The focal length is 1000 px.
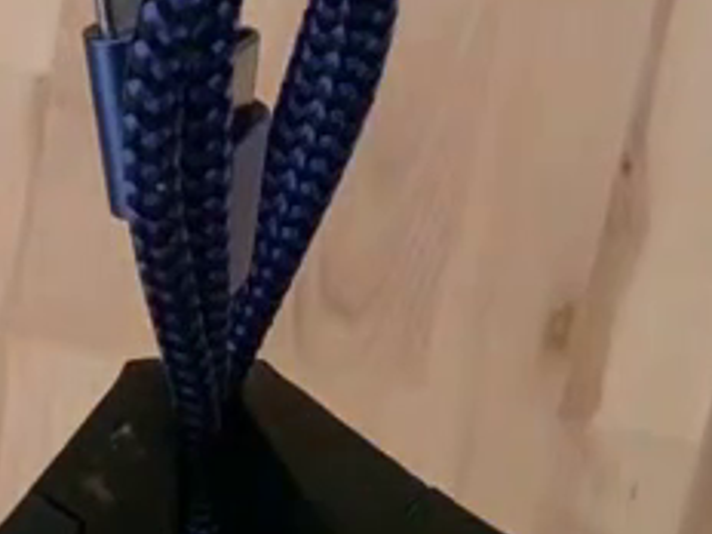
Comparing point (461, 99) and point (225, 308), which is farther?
point (461, 99)

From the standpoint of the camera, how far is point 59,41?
1.059 feet

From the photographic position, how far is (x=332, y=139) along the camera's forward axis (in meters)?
0.10

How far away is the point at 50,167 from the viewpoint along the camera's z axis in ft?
1.08

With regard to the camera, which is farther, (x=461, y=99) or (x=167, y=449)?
(x=461, y=99)

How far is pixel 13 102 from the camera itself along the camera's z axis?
0.33 metres

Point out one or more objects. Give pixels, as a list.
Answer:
- purple-blue cable [250,32]

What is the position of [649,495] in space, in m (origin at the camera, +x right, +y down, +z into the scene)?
(0.096, 0.078, 0.374)

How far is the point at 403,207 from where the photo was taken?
0.35 meters

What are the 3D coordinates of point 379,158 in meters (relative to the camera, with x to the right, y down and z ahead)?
(0.006, -0.036, 0.343)

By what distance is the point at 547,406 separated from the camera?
36.5 cm

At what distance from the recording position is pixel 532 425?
0.36 m

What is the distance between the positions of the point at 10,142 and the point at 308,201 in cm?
25.9

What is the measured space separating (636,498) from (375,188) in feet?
0.46

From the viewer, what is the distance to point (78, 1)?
1.053 feet

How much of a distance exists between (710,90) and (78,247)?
0.21m

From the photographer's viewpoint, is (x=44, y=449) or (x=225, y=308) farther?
(x=44, y=449)

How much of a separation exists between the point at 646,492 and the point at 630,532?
0.050 feet
